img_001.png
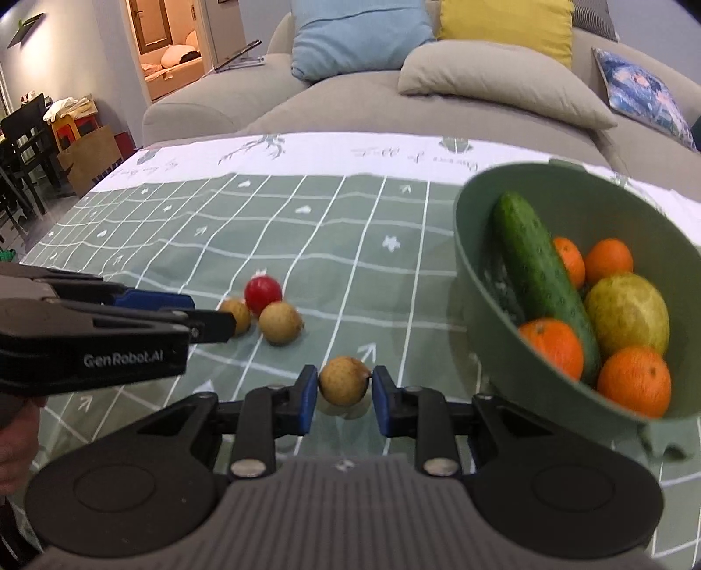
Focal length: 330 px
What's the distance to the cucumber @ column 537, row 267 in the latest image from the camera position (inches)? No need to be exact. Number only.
7

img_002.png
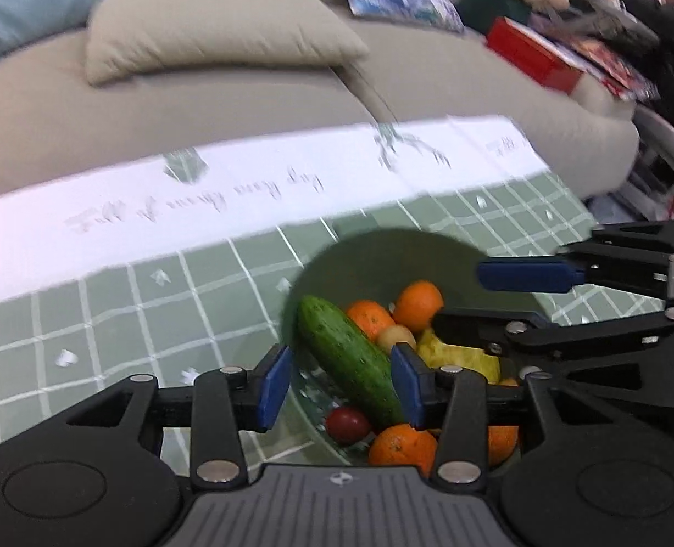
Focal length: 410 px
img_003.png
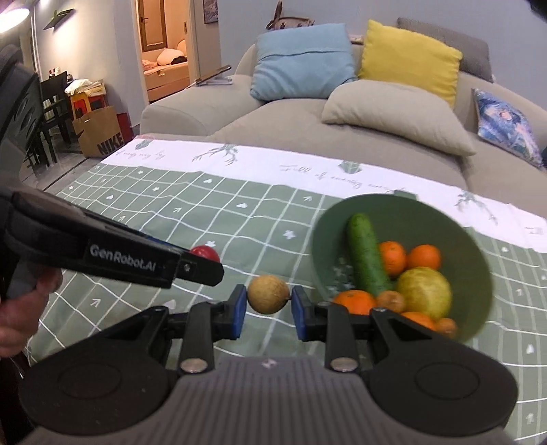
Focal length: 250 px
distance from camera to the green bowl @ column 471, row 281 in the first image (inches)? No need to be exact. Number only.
5

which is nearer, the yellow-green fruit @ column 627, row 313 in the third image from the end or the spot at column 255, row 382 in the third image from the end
yellow-green fruit @ column 627, row 313 in the third image from the end

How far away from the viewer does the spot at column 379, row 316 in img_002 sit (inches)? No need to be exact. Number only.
12

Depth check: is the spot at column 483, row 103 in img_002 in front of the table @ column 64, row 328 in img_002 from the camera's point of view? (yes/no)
no

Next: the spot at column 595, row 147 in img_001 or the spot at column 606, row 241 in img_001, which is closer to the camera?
spot at column 606, row 241 in img_001

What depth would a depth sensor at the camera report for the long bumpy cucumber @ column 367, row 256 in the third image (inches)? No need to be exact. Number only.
10

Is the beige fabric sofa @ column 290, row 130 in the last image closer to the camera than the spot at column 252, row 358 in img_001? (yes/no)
no

